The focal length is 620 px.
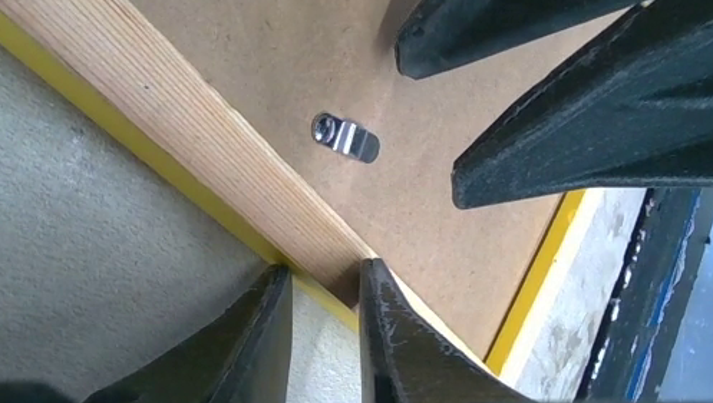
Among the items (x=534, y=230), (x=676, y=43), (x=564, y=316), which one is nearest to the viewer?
(x=676, y=43)

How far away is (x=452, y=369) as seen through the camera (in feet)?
0.276

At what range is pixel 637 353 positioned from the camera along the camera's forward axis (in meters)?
0.367

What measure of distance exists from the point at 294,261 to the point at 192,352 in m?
0.051

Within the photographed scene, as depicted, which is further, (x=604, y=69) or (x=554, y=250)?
(x=554, y=250)

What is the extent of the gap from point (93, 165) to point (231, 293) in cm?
4.6

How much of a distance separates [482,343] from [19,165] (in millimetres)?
165

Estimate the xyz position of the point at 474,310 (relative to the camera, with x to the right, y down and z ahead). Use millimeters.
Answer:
(40, 37, 213)

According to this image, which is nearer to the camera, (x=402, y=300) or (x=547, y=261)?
(x=402, y=300)

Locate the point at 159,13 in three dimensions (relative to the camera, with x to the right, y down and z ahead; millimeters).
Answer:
(-36, -34, 111)

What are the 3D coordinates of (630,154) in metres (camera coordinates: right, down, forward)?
(0.054, -0.009, 0.121)

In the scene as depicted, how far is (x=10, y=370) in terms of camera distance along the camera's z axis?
4.52 inches

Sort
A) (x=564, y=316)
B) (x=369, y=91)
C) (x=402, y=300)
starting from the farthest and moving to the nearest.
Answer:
(x=564, y=316) > (x=369, y=91) > (x=402, y=300)

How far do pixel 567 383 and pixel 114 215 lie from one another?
10.23 inches

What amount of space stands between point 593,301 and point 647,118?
22.5 centimetres

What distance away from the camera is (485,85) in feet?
0.625

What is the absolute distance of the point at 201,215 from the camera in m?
0.137

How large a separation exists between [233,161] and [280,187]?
0.52 inches

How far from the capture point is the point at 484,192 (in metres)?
0.123

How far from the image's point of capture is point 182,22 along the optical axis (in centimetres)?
11.5

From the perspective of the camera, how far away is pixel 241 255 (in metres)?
0.148

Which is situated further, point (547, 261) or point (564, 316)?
point (564, 316)

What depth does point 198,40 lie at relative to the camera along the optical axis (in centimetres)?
11.8
